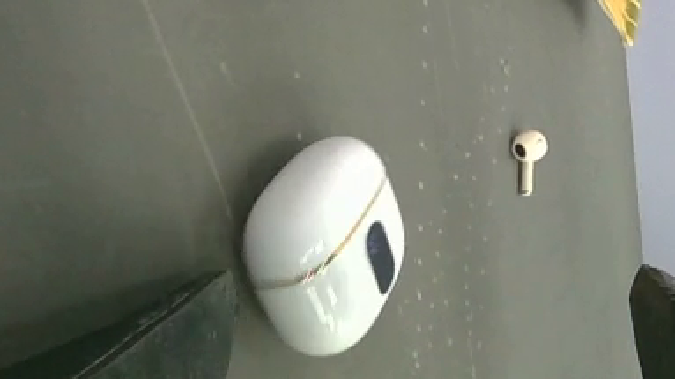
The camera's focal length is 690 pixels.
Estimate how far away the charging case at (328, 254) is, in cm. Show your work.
Actual size ≈ 4.6 cm
Endpoints: (293, 158), (360, 338)
Size in the image = sqrt((360 - 293)^2 + (338 - 158)^2) = 192 px
Depth = focal length * actual size / size in the image = 690 * 4.6 / 192 = 16.5 cm
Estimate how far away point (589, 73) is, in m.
0.487
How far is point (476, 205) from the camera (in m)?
0.294
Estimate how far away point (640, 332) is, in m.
0.142
